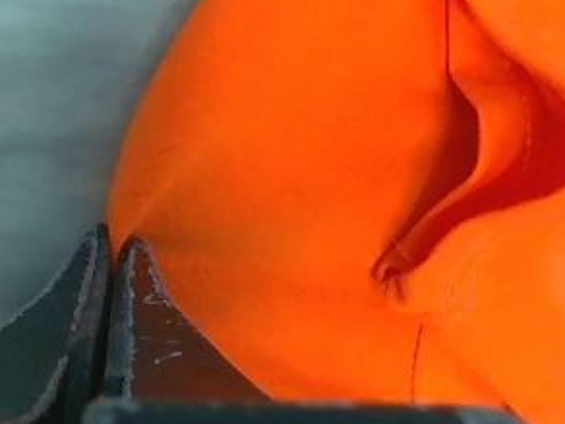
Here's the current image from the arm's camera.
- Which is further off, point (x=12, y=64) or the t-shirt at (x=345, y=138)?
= t-shirt at (x=345, y=138)
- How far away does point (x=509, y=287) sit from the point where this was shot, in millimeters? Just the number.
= 198
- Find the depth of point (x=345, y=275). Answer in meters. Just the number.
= 0.176
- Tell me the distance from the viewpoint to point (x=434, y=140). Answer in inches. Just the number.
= 7.1
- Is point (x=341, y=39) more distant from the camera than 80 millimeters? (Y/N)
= Y
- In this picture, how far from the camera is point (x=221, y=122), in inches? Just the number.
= 6.0
